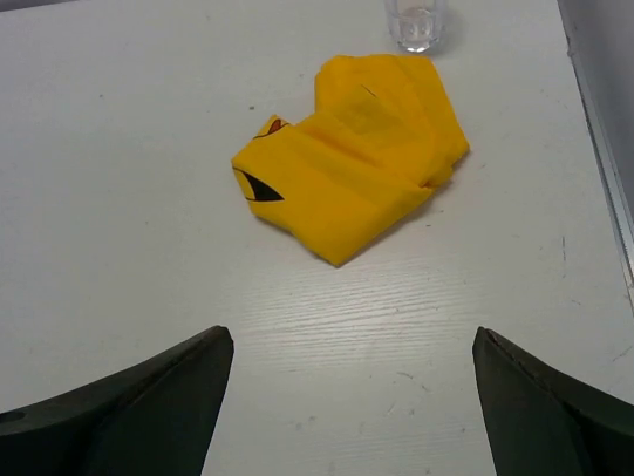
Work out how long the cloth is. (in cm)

24.9

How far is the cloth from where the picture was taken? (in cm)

49.5

